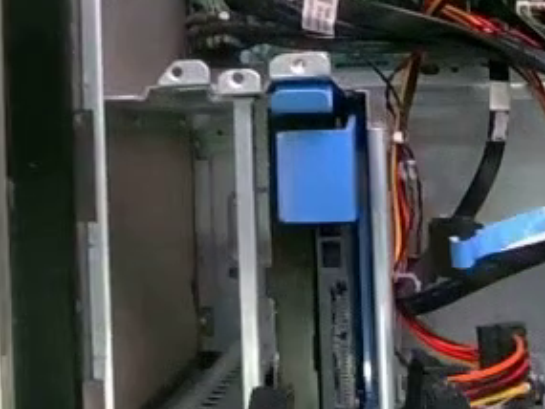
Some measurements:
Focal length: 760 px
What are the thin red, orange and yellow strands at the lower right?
Electrical wires
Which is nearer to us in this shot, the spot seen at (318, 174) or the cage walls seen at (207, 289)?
The spot seen at (318, 174), by the look of it.
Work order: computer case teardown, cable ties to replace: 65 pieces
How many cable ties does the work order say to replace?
The work order says to replace 65 cable ties.
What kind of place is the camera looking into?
It is looking into the inside of a metal case with wiring, like that of a computer.
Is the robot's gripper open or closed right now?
I can't tell, because the gripper can't be clearly made out in this photo.
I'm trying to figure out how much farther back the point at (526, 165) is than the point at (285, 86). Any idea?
About 5.4 inches.
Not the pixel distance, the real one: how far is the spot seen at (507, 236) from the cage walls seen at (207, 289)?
8.8 inches
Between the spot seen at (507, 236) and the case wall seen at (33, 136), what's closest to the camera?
It looks like the spot seen at (507, 236) is nearer.
